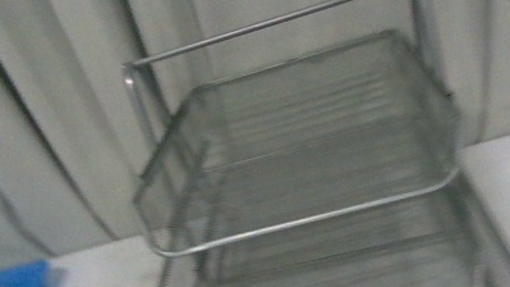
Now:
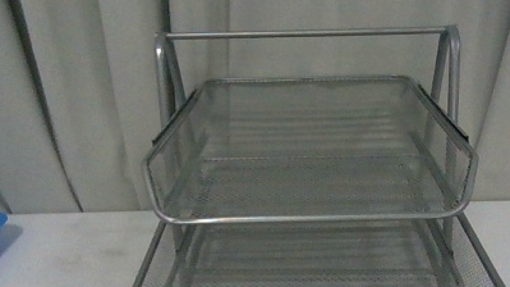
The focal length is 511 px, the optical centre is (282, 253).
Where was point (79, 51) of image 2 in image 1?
[69, 95]
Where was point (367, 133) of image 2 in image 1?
[367, 99]
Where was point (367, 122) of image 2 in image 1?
[364, 87]
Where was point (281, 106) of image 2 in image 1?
[274, 95]
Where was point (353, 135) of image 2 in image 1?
[353, 104]
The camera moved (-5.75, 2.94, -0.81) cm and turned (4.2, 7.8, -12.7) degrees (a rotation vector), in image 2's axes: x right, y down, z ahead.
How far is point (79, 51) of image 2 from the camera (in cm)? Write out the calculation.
Same point in image 1: (69, 95)
Lens distortion: small
With the camera's turn undone = (69, 95) rotated by (-4.2, -7.8, 12.7) degrees = (28, 74)
Disparity in x = 28 - 79 = -51 px
Pixels from centre = 28 - 282 = -254 px
Depth = (focal length * move right - pixels from centre * move ahead) / disparity = (511 * (-5.75) - (-254) * (-0.81)) / (-51) = (-2938.25 - 205.74) / (-51) = -3143.99 / (-51) = 61.6 cm
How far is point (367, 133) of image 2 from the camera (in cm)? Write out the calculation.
Same point in image 1: (367, 99)
Lens distortion: small
With the camera's turn undone = (367, 99) rotated by (-4.2, -7.8, 12.7) degrees = (323, 155)
Disparity in x = 323 - 367 = -44 px
Pixels from centre = 323 - 282 = 41 px
Depth = (focal length * move right - pixels from centre * move ahead) / disparity = (511 * (-5.75) - 41 * (-0.81)) / (-44) = (-2938.25 - (-33.21)) / (-44) = -2905.04 / (-44) = 66.0 cm
